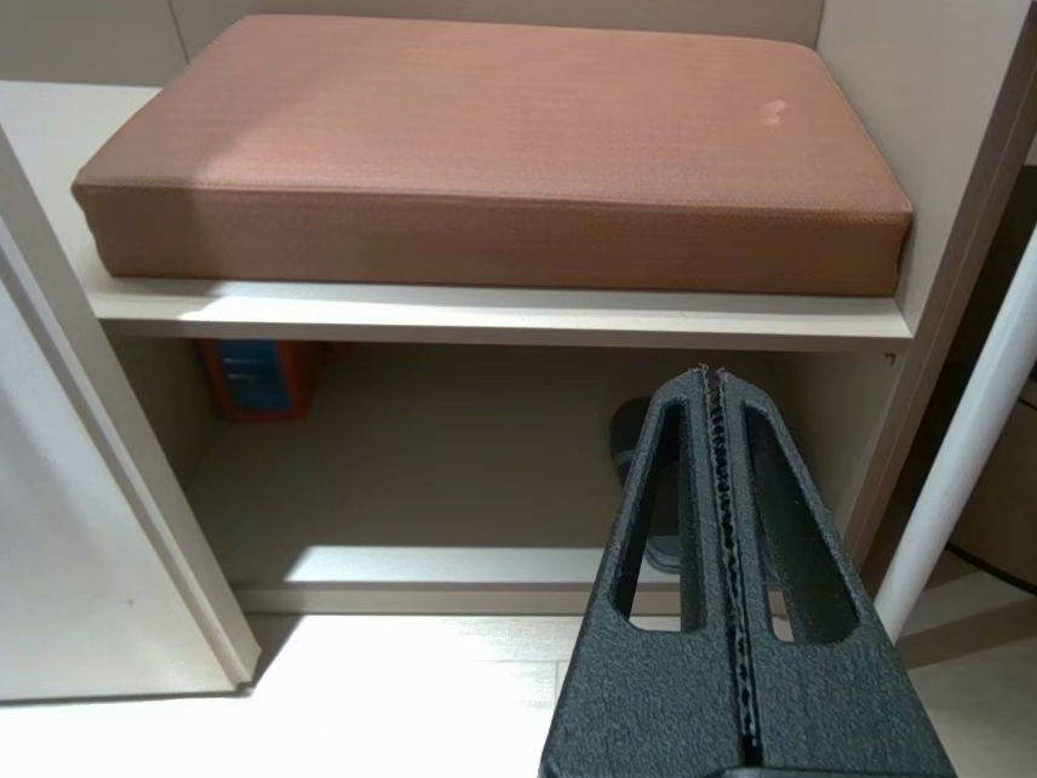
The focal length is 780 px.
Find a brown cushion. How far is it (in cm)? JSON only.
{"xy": [364, 149], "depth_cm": 65.6}
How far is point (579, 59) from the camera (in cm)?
84.2
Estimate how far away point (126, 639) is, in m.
0.76
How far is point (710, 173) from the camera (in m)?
0.66
